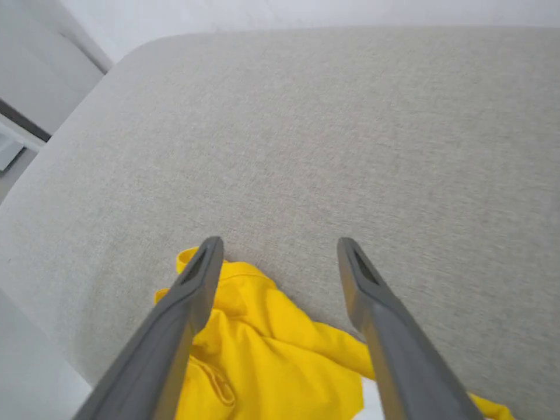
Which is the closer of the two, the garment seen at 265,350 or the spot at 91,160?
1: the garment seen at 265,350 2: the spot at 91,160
1
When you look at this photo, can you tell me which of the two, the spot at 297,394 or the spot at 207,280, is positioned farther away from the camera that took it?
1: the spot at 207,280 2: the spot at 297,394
2
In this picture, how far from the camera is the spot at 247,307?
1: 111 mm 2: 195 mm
2
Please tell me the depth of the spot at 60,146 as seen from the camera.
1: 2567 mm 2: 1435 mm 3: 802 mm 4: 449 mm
4
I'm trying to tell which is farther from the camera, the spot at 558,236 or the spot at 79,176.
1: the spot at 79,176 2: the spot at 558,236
1
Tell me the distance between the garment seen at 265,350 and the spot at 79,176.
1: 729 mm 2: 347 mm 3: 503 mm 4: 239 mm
2
